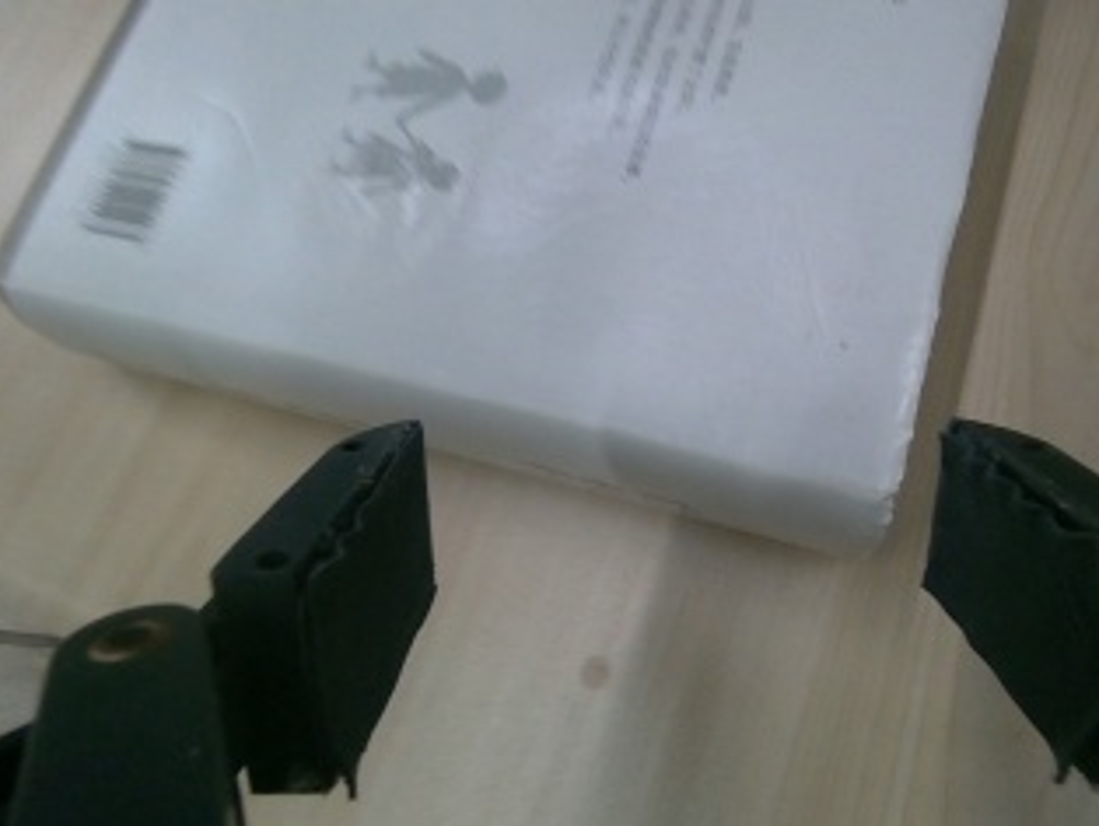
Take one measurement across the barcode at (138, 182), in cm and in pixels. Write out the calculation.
Actual span ~ 2.4 cm
Endpoints: (111, 236), (157, 145)
Span in the image = sqrt((157 - 111)**2 + (236 - 145)**2) = 102 px
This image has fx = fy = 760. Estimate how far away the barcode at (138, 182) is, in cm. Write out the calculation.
Distance = focal length * actual span / span in the image = 760 * 2.4 / 102 = 17.9 cm
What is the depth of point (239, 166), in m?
0.170
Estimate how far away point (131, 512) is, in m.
0.209
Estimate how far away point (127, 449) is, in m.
0.216
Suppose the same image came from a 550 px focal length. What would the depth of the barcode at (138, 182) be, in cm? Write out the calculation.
Distance = focal length * actual span / span in the image = 550 * 2.4 / 102 = 12.9 cm
